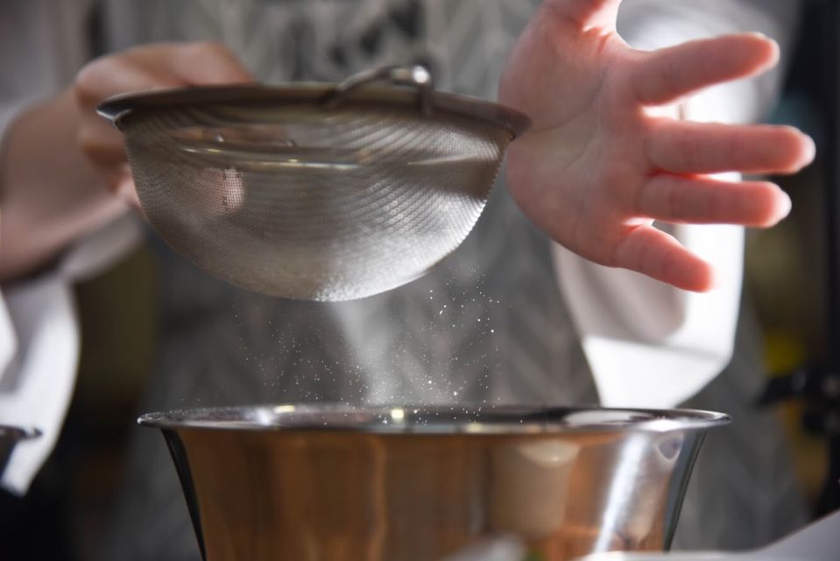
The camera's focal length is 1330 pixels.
How long is the sieve rim at (310, 93) in actual size? 6.9 in
Estimate how far the fine mesh sieve at (316, 179) lies from the sieve rim at (310, 93) in the physical scene. 4.2 in
How far does the camera sit from the fine mesh sieve at (316, 179)? 25.3 in
